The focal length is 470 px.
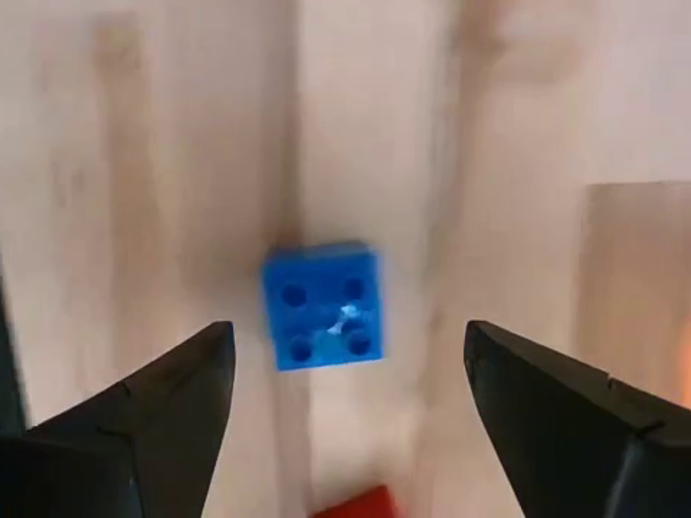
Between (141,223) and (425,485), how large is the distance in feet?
0.442

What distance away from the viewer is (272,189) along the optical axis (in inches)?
5.54

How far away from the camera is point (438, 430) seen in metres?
0.167

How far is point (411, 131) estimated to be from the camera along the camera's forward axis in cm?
14.2

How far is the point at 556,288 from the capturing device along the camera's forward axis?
15.9cm

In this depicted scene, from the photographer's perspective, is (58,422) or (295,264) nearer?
(58,422)

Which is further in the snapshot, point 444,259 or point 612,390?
point 444,259

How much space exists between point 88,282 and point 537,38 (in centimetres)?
15.4

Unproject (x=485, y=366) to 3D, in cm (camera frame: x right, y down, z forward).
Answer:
(2.8, 2.2, 9.7)

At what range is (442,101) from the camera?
0.462 ft

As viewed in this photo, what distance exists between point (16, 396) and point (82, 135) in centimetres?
8.9

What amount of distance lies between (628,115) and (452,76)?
0.056m

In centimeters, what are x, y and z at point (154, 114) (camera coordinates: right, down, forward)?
(-5.6, -4.2, 13.2)

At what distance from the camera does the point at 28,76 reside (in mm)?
126

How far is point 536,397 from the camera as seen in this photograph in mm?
80

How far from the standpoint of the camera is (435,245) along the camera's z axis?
15.1 cm

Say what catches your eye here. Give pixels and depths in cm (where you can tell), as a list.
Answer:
- red block (353, 505)
- small blue block (324, 305): 12.8 cm

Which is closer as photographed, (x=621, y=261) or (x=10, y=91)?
(x=10, y=91)
